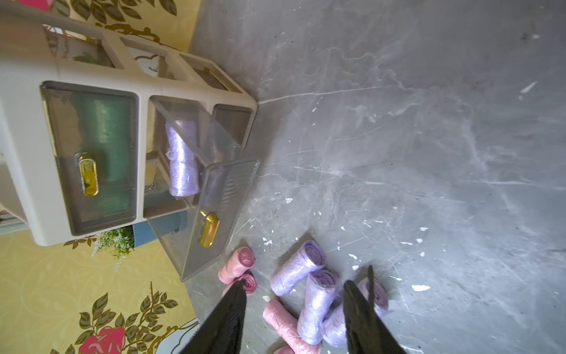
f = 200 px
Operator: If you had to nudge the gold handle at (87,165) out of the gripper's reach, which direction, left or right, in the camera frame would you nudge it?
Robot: left
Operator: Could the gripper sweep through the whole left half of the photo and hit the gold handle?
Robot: yes
